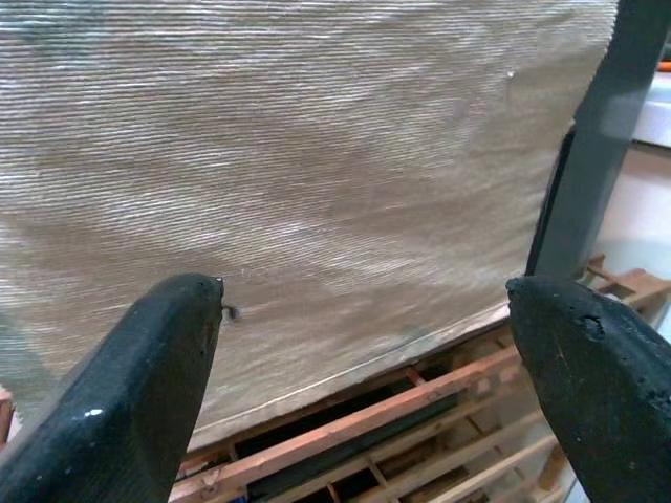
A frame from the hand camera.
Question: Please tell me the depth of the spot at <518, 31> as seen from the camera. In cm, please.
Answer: 21.4 centimeters

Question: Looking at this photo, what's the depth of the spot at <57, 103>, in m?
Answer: 0.145 meters

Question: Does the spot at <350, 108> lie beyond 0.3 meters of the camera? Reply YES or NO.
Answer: NO

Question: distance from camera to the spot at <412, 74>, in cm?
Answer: 19.7 centimeters

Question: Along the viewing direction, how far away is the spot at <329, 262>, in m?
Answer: 0.226 meters

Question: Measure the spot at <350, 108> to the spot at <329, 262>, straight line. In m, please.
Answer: 0.080 meters

